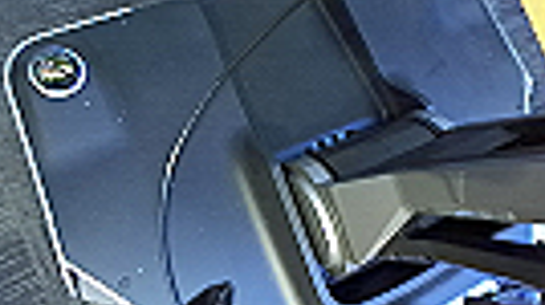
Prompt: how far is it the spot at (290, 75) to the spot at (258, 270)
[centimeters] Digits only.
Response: 24.5

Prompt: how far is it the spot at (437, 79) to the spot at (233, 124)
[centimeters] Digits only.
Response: 28.9

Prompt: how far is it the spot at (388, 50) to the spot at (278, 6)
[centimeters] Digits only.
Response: 16.3

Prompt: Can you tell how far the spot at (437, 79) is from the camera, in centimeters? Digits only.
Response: 49.4

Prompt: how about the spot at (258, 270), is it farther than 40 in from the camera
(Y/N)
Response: N.

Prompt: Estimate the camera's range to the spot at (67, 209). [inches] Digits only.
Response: 14.0

